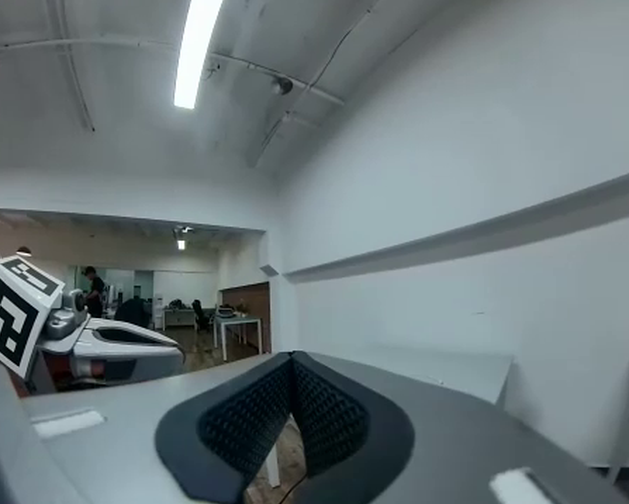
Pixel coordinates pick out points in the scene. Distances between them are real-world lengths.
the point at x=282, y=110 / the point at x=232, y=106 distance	0.59 meters
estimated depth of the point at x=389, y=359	1.58 meters
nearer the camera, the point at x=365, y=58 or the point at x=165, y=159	the point at x=365, y=58
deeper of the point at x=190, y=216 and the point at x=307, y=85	the point at x=190, y=216
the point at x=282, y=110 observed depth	2.19 meters
